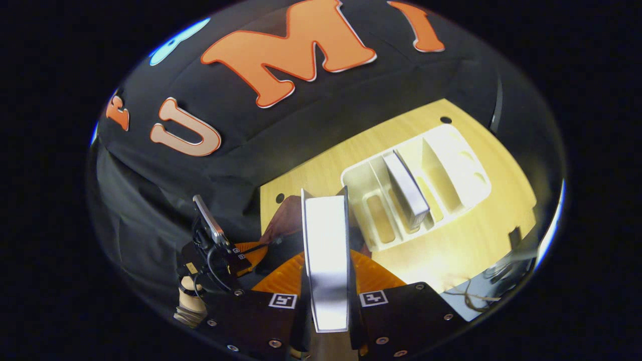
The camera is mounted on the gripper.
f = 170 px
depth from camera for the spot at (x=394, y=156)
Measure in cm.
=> Roughly 31.8 cm
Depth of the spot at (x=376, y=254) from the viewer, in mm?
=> Roughly 449 mm
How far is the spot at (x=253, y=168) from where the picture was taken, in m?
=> Roughly 0.636 m
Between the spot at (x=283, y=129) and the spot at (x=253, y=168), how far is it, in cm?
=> Roughly 25.5 cm
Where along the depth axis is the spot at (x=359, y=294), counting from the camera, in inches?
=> Roughly 2.5 in
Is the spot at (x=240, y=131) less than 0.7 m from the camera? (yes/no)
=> Yes
